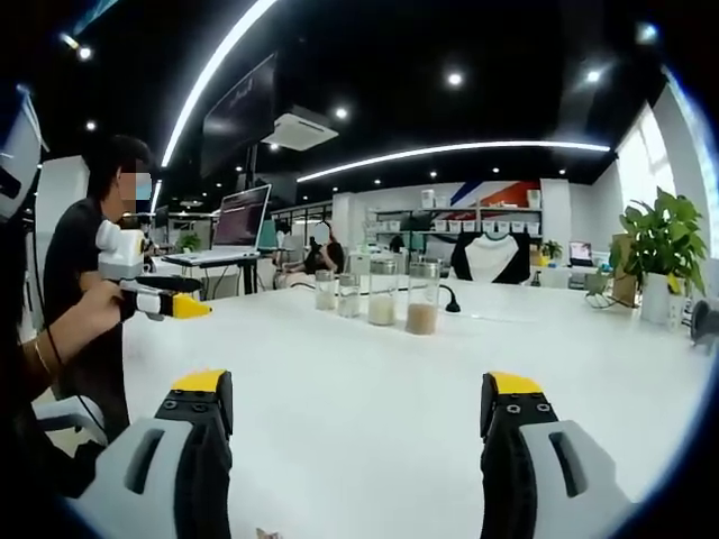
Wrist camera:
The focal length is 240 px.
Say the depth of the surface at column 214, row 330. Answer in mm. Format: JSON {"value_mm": 364}
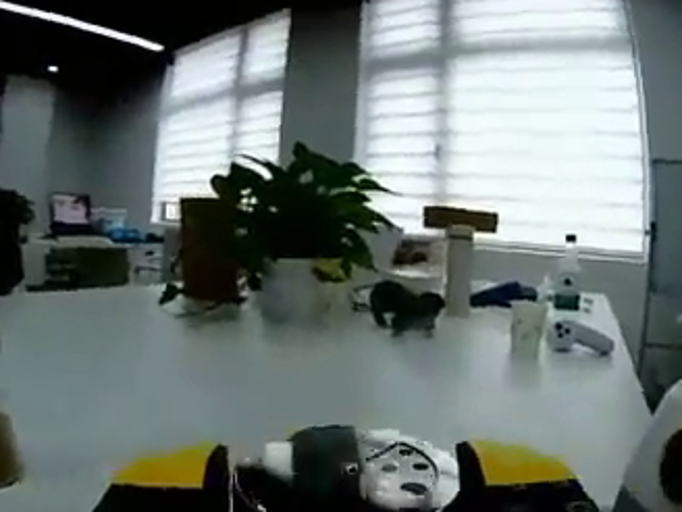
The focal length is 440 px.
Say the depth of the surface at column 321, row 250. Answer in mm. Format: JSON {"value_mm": 901}
